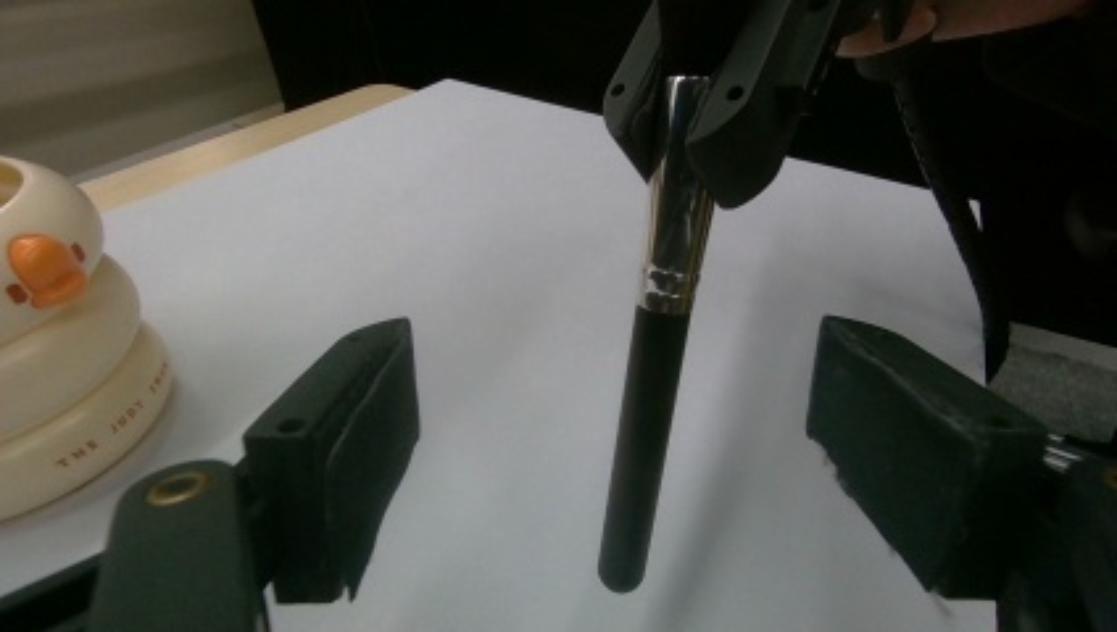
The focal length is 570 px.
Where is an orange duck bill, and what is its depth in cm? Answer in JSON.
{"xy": [43, 264], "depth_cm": 16.9}
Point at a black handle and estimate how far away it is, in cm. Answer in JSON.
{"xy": [646, 435], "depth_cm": 12.5}
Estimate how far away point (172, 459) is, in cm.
22.0
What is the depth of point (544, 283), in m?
0.324
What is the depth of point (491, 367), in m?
0.269
